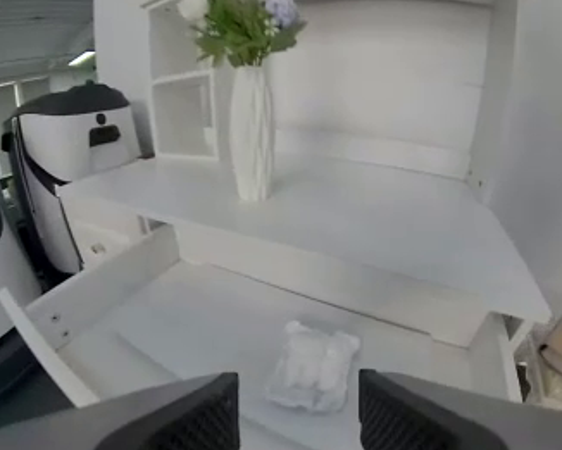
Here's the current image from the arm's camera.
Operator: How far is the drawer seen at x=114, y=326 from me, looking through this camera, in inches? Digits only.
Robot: 13.1
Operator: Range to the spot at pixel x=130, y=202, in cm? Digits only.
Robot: 45.3
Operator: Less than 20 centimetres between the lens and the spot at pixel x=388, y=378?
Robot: Yes.
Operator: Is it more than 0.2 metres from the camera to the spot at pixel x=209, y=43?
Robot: Yes.
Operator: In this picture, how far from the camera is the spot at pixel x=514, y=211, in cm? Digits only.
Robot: 50.9
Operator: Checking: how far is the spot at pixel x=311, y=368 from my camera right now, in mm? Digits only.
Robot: 251
